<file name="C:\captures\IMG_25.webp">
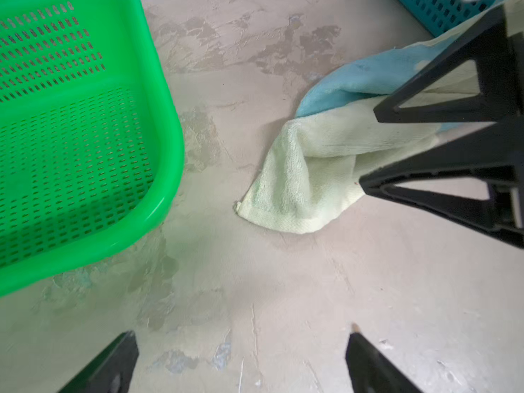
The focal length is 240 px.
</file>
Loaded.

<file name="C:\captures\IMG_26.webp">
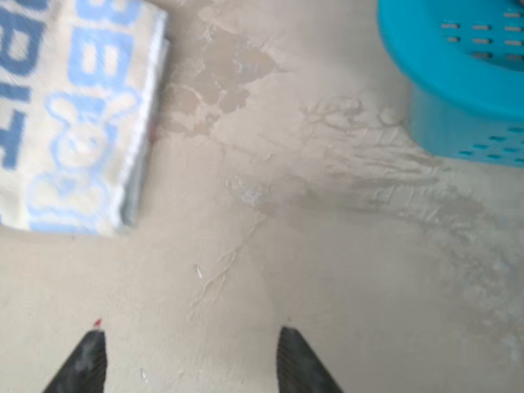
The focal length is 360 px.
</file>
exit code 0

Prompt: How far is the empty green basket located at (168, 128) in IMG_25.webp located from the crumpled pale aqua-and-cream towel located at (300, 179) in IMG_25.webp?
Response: 11.9 centimeters

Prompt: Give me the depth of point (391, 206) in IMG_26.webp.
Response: 20.2 centimeters

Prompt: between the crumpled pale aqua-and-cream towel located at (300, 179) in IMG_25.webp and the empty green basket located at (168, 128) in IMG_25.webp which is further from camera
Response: The crumpled pale aqua-and-cream towel

